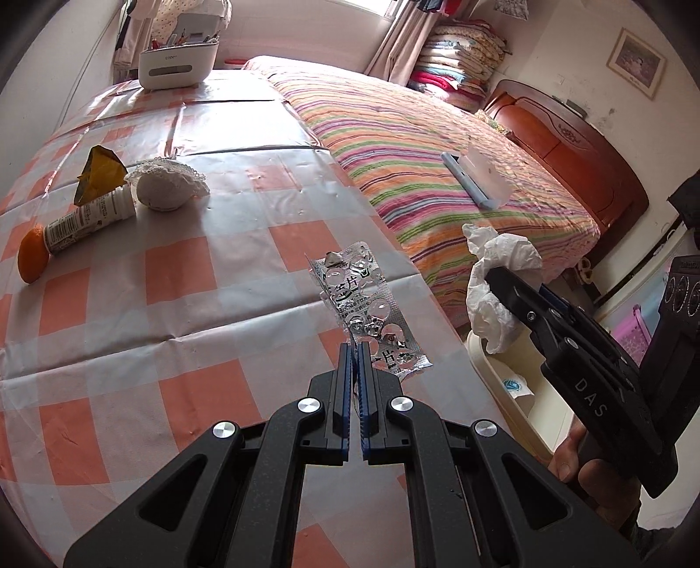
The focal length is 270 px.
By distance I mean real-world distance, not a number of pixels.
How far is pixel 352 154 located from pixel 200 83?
0.495m

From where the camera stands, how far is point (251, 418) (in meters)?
0.136

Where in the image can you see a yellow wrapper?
(97, 173)

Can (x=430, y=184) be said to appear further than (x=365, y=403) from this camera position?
Yes

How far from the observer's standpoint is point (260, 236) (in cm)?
22.2

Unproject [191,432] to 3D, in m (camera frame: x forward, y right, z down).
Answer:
(0.117, -0.091, 0.082)

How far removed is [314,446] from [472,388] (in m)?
0.176

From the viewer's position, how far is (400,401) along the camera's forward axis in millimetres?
78

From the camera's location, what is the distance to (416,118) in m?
0.679

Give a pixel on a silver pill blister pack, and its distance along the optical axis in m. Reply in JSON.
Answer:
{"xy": [367, 305], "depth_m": 0.133}

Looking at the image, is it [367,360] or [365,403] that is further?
[367,360]

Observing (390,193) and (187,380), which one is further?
(390,193)

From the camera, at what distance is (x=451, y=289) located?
0.408 metres

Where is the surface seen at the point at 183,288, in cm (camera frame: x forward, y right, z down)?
(16.8, -12.1, 0.0)

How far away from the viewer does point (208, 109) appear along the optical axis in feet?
1.189

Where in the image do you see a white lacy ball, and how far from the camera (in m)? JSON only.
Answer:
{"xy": [164, 188], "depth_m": 0.176}

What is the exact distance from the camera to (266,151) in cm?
31.3

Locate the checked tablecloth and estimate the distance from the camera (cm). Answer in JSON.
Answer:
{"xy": [176, 305], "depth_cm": 15.9}

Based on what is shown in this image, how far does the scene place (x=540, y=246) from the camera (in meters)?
0.572

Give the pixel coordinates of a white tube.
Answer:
[88, 217]

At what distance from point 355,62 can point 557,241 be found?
2.621 metres

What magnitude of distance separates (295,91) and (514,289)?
74.9cm

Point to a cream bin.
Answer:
(512, 394)
